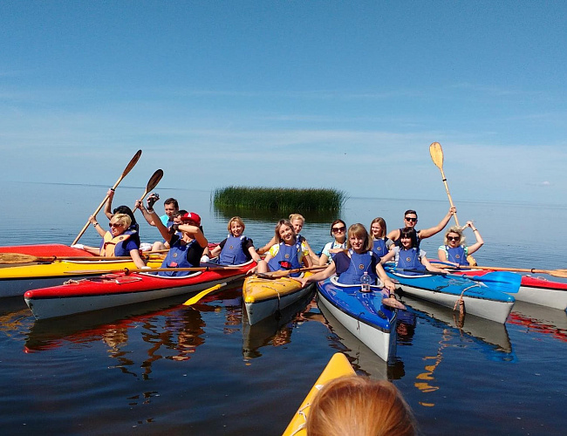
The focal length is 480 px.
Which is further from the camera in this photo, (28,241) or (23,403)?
(28,241)

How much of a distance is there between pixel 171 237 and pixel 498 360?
18.5ft

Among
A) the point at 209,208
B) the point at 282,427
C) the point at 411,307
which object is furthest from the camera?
the point at 209,208

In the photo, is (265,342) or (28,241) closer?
(265,342)

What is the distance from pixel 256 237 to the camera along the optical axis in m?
18.1

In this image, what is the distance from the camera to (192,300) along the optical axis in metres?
7.62

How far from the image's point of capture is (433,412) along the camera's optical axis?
4.26 meters

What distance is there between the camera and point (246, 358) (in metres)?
5.44

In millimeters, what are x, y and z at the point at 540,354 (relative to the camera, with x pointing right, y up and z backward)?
(3218, -1710, -6000)

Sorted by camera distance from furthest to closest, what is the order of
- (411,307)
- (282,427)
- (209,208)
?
(209,208) → (411,307) → (282,427)

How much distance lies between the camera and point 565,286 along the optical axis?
841 centimetres

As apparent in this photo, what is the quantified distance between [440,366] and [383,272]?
5.61 feet

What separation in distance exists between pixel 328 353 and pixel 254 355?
35.1 inches

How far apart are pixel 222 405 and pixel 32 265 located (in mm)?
5695

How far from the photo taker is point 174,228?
338 inches

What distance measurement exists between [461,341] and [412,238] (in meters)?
3.09

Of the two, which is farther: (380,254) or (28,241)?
(28,241)

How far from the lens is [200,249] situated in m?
8.63

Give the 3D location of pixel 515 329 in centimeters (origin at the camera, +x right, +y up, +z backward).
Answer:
(348, -167, -718)

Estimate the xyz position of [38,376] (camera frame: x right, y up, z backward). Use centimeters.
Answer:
(-238, -154, -466)

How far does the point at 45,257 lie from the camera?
831cm

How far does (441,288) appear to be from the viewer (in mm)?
8195

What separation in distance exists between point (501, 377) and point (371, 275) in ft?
7.42
